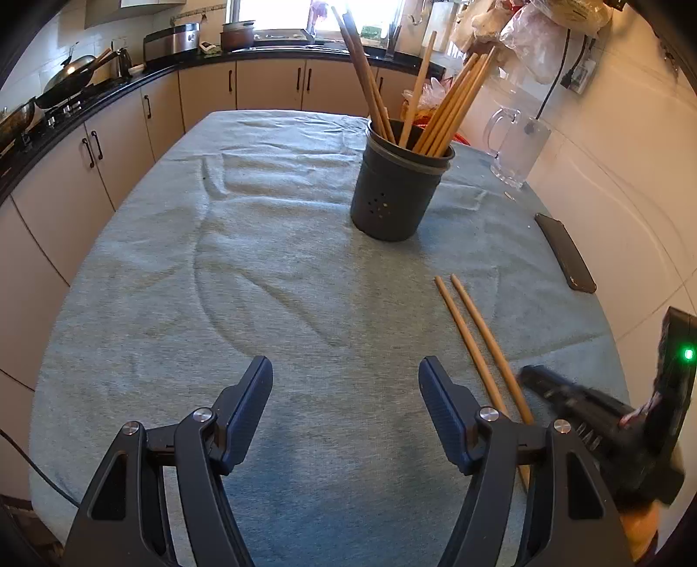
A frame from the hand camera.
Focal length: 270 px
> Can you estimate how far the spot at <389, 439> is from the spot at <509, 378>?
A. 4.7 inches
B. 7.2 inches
A. 4.7 inches
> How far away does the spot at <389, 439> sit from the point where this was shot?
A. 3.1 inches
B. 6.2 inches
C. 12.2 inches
B. 6.2 inches
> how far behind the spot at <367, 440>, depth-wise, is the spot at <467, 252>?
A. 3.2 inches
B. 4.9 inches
B. 4.9 inches
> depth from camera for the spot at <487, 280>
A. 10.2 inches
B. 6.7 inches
A. 10.2 inches
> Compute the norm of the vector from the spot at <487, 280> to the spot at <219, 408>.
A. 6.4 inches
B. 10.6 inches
B. 10.6 inches
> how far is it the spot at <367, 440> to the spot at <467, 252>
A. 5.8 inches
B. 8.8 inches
B. 8.8 inches
